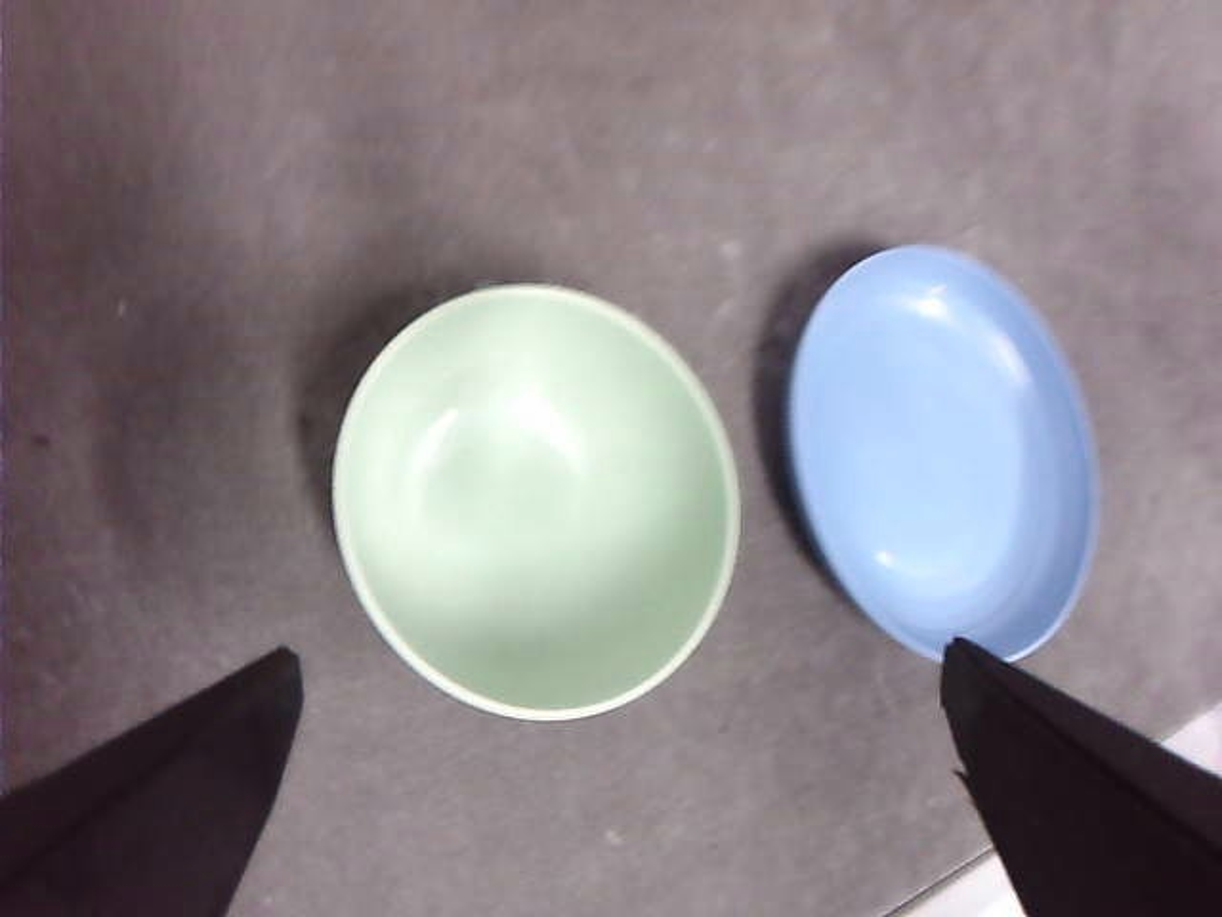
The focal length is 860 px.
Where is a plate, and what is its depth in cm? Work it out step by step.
Location: (942, 449)
Edge pixels: (942, 249), (942, 652)
Apparent span = 652 - 249 = 403 px
True span ≈ 19.2 cm
Distance = focal length × true span / apparent span = 860 × 19.2 / 403 = 41.0 cm
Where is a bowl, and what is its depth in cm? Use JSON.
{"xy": [537, 501], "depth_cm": 31.9}
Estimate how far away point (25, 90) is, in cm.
26.9
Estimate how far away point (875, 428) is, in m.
0.413
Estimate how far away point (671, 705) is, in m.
0.344
